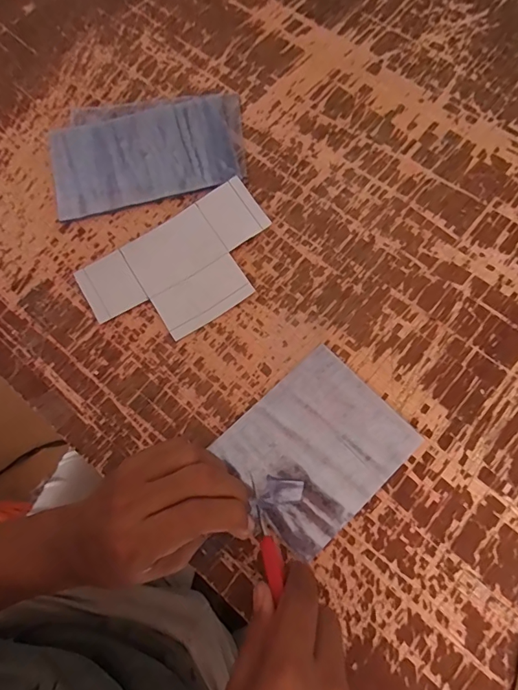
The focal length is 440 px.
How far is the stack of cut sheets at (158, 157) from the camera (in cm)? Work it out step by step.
Edges: (51, 166), (242, 142)
Physical size ≈ 18.5 cm
Apparent size = √((242 − 51)² + (166 − 142)²) = 193 px
Distance = focal length × physical size ÷ apparent size = 440 × 18.5 ÷ 193 = 42.2 cm
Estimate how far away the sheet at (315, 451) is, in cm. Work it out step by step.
Edges: (267, 523), (386, 404)
Physical size ≈ 12.6 cm
Apparent size = √((386 − 267)² + (523 − 404)²) = 168 px
Distance = focal length × physical size ÷ apparent size = 440 × 12.6 ÷ 168 = 33.0 cm
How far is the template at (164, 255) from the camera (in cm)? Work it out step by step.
Edges: (99, 323), (270, 220)
Physical size ≈ 17.2 cm
Apparent size = √((270 − 99)² + (323 − 220)²) = 200 px
Distance = focal length × physical size ÷ apparent size = 440 × 17.2 ÷ 200 = 37.8 cm
